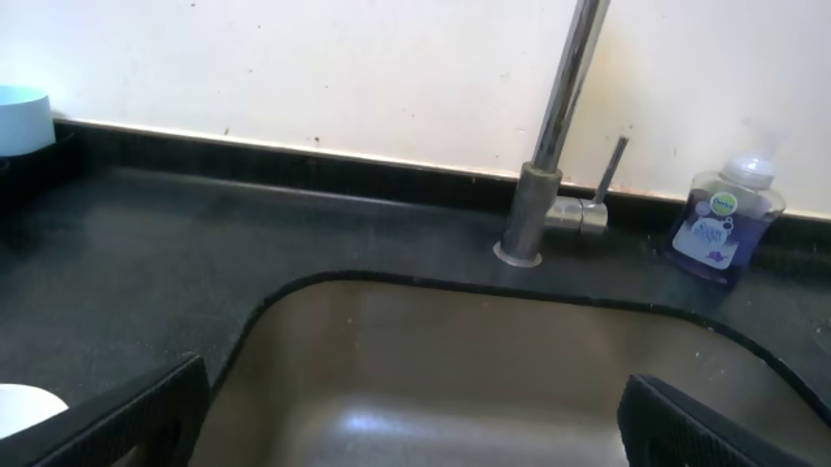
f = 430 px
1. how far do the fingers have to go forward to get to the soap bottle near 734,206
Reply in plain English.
About 29.9 cm, forward only.
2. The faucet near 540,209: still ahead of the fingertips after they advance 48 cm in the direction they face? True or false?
False.
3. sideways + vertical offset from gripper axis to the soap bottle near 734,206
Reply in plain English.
The gripper should go 29.5 cm to the right and 8.6 cm down.
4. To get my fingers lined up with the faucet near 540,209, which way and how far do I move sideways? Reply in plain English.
10.6 cm to the right or so.
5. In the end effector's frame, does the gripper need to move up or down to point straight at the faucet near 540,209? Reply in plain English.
For pointing at the faucet near 540,209, the required vertical shift in the gripper's own frame is down.
